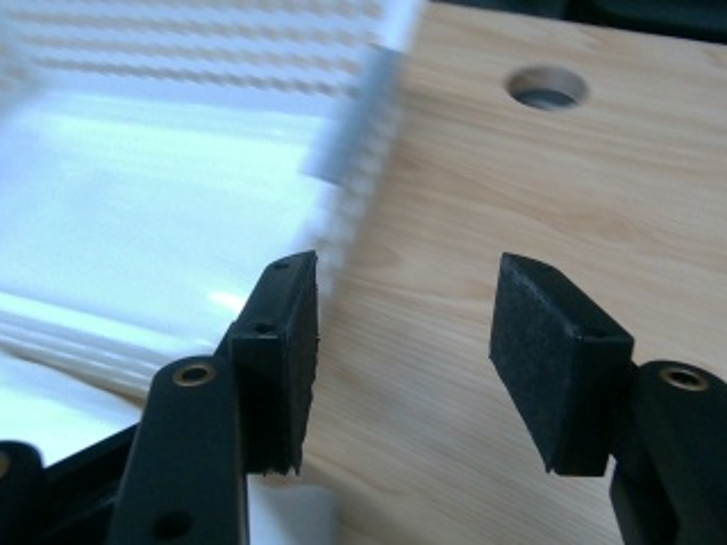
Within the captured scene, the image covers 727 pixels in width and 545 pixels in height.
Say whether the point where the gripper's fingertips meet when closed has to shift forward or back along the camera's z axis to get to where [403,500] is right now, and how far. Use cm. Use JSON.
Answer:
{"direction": "forward", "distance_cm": 5.9}

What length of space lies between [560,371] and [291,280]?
4.7 centimetres

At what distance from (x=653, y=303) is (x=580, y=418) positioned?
16.4 cm

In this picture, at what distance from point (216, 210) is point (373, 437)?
0.486ft

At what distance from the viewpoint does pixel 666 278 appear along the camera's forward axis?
0.219m

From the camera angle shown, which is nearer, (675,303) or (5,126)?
(675,303)

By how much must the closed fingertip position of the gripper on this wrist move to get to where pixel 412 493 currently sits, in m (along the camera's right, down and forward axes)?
(0.009, 0.071, 0.060)

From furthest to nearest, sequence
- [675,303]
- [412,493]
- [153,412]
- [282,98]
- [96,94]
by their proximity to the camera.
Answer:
[96,94] > [282,98] > [675,303] > [412,493] > [153,412]

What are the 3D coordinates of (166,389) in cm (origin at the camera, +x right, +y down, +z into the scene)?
(-2.7, 1.6, 6.6)

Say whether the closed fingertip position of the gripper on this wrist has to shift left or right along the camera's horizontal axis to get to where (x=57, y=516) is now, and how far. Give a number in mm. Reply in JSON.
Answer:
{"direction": "left", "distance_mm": 44}

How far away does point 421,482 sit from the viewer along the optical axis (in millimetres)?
174

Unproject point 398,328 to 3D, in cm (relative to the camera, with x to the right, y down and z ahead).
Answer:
(1.5, 2.4, 21.4)

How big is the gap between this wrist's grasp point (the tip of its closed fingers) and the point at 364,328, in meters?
0.105

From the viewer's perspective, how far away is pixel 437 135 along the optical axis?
0.960ft

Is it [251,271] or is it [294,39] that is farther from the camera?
[294,39]

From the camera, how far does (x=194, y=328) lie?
0.219m

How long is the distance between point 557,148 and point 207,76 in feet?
0.713

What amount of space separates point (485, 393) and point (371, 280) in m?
0.073

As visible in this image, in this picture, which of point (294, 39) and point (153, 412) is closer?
point (153, 412)

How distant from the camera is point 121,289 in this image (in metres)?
0.236

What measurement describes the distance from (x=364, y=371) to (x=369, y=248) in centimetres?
6.6

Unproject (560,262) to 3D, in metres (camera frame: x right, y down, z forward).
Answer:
(0.091, -0.005, 0.229)

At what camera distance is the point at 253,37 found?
285mm

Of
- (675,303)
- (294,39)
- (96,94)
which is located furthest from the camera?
(96,94)

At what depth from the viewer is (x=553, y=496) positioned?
0.553 ft

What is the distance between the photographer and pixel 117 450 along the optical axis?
0.065 meters

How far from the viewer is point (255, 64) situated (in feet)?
0.976
